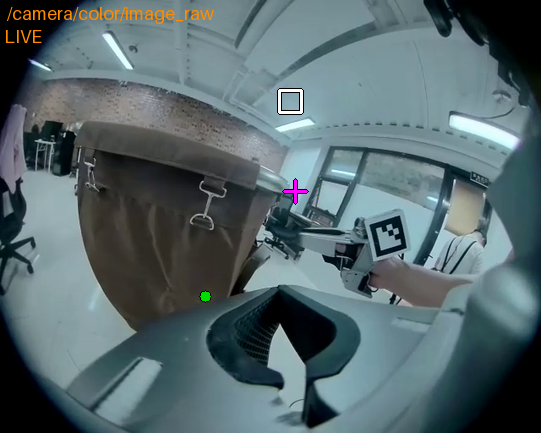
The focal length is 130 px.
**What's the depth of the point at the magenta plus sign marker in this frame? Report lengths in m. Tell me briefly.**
Looks like 3.24 m.

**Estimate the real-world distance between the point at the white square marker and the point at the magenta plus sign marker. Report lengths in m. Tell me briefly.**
About 2.08 m.

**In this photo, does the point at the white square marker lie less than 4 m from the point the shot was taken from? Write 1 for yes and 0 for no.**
1

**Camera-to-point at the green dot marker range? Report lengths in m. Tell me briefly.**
0.20 m from the camera.

